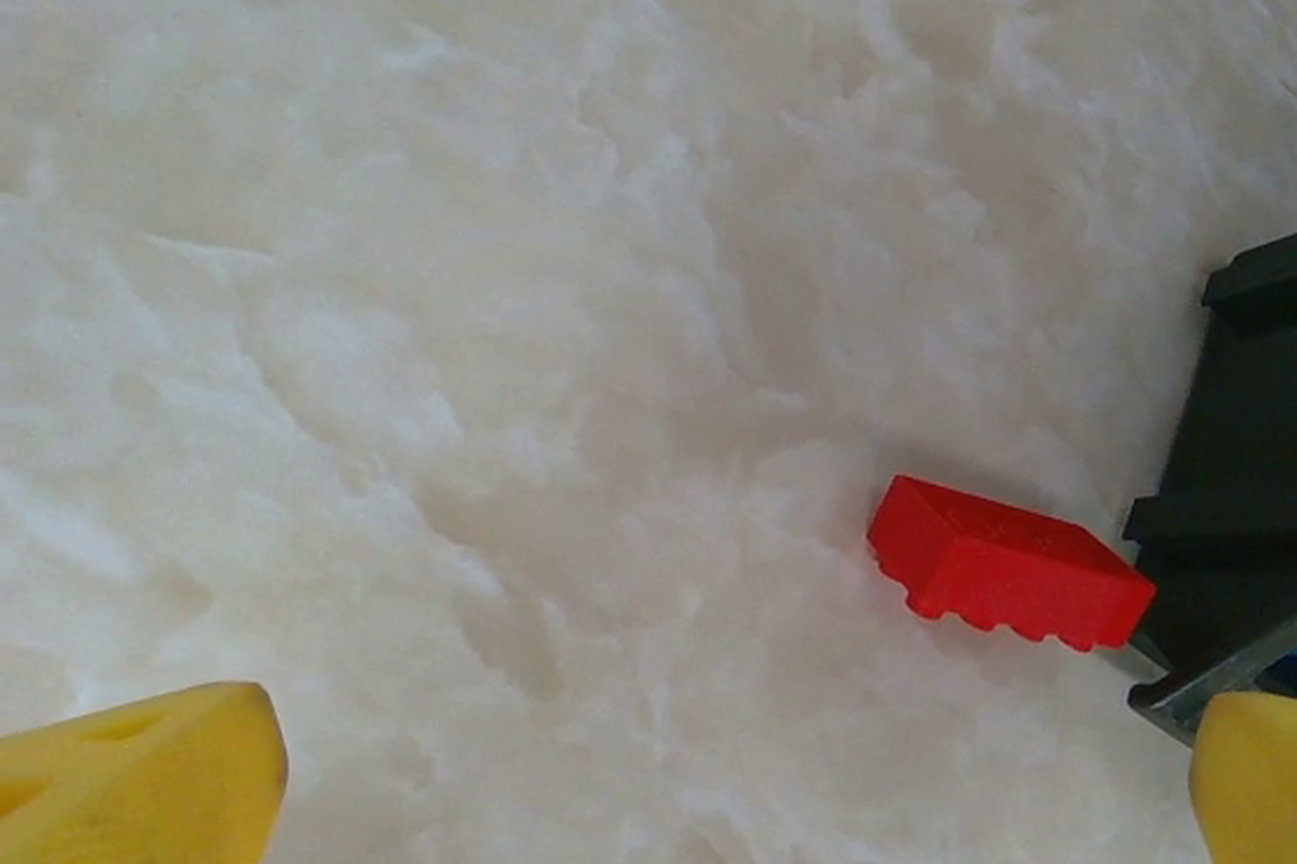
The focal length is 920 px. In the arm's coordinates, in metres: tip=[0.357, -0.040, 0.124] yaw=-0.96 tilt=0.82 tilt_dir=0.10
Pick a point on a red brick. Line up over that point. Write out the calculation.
Red brick: pixel (1007, 564)
Spot straight below the gripper: (487, 678)
Offset right in the picture ≈ 0.108 m
Offset up in the picture ≈ 0.025 m
Picture right, in the arm's axes = (cos(yaw), sin(yaw)) = (cos(-0.96), sin(-0.96)) = (0.574, -0.819)
Picture up, in the arm's axes = (-sin(yaw), cos(yaw)) = (0.819, 0.574)
Move = offset right × picture right + offset up × picture up = 0.108 × (0.574, -0.819) + 0.025 × (0.819, 0.574) = (0.082, -0.074) m
Goal = tip + move = (0.357, -0.040) + (0.082, -0.074) = (0.439, -0.114) m
Distance to move = √(0.082² + (-0.074)²) = 0.110 m
Lined up before the move (within 0.02 m)? 0.110 ≥ 0.02, so no
